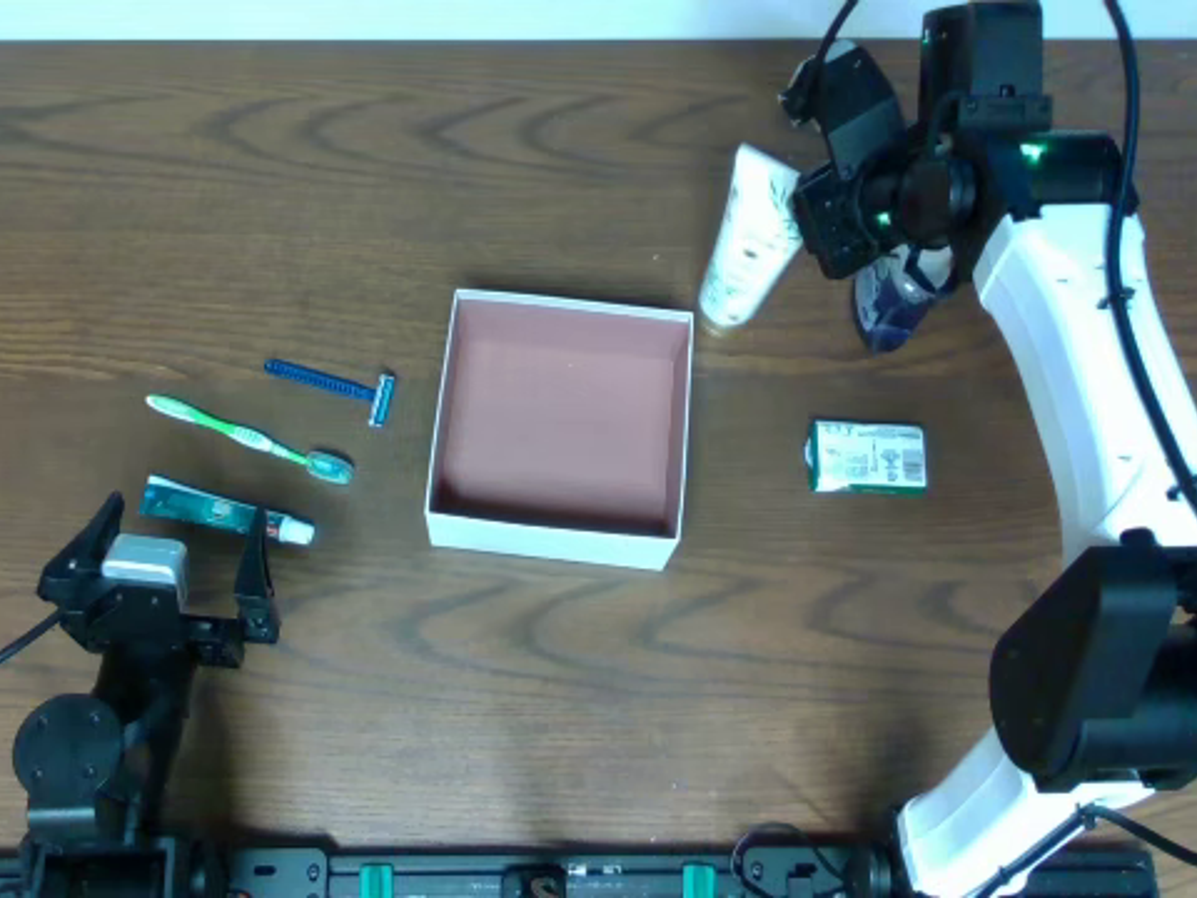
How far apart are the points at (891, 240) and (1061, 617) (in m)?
0.308
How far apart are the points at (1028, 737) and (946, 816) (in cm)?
16.4
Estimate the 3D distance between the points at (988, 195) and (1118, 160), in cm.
6.5
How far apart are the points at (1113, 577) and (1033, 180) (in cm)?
20.8
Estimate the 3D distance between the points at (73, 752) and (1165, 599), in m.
0.506
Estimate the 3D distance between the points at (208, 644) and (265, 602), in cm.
4.3
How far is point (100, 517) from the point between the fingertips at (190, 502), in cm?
5.8
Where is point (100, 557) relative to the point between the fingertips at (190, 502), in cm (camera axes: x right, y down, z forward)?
-5.8, 3.6, -0.6
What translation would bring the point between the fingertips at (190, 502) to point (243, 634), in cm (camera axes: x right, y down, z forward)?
3.8, 8.6, -1.4
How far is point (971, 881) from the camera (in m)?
0.637
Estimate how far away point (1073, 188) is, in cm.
54.0
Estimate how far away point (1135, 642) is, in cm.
44.2
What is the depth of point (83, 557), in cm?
70.5
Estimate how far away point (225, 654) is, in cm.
71.2
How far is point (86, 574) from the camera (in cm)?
71.6
